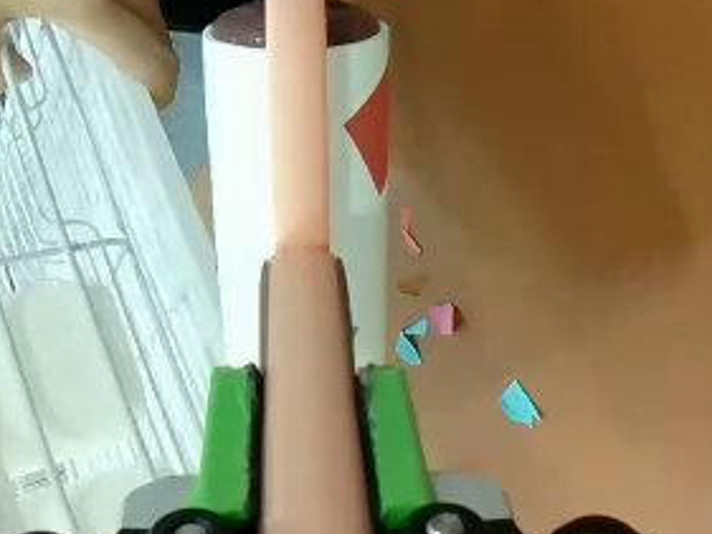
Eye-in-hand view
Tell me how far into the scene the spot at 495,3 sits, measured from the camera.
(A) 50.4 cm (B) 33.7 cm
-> A
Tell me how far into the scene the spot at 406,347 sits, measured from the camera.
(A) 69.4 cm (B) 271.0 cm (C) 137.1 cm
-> A
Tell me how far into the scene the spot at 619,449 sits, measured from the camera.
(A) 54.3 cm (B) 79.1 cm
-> A
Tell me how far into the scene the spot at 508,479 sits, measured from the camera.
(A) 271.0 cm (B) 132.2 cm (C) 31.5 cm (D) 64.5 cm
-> D
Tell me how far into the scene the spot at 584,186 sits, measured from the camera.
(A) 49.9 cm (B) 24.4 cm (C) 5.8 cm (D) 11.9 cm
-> A
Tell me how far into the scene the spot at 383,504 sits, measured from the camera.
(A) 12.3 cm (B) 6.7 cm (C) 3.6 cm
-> A
